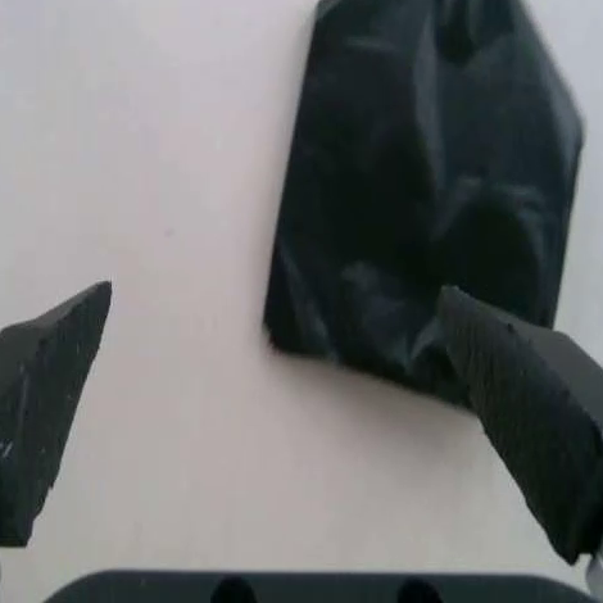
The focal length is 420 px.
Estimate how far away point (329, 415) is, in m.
0.531
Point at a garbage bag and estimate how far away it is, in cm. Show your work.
Location: (439, 135)
Endpoints: (289, 165), (570, 209)
Size in pixels = √((570 − 289)² + (209 − 165)²) = 284 px
True size ≈ 30.7 cm
Depth = focal length × true size / size in pixels = 420 × 30.7 / 284 = 45.4 cm
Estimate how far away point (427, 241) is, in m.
0.465
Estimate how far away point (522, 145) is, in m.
0.444
